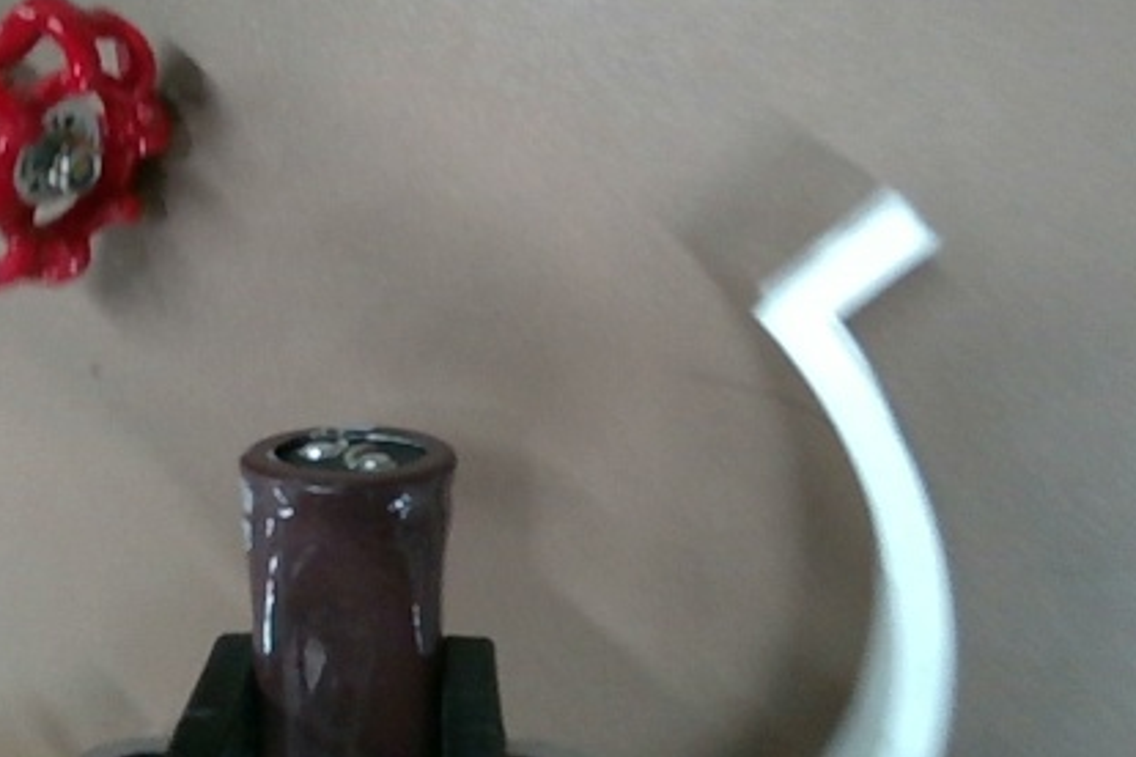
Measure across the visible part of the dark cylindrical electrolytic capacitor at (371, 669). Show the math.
Physical size ≈ 2.5 cm
Opposite edges: (256, 669), (437, 669)
Apparent size = 437 - 256 = 181 px
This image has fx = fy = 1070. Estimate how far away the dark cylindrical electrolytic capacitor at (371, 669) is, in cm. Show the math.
Distance from the camera = focal length × physical size / apparent size = 1070 × 2.5 / 181 = 14.8 cm
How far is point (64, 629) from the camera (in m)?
0.23
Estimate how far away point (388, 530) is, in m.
0.14
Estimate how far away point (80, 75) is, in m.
0.17
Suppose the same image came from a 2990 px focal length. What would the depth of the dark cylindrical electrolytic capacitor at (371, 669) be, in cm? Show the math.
Distance from the camera = focal length × physical size / apparent size = 2990 × 2.5 / 181 = 41.3 cm
